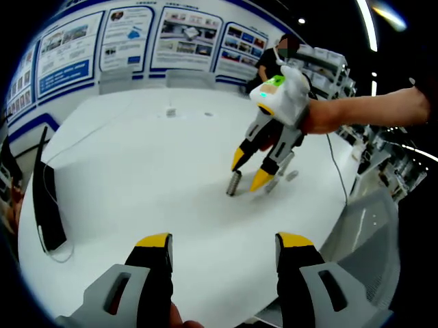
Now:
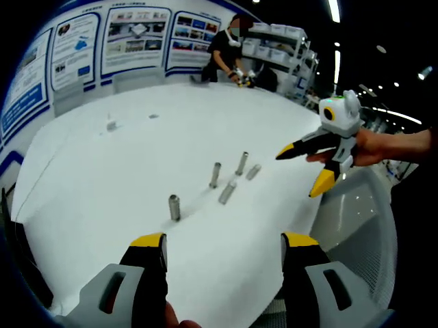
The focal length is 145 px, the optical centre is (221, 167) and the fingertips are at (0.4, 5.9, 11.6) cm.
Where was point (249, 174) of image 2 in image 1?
[288, 177]
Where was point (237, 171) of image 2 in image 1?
[278, 173]
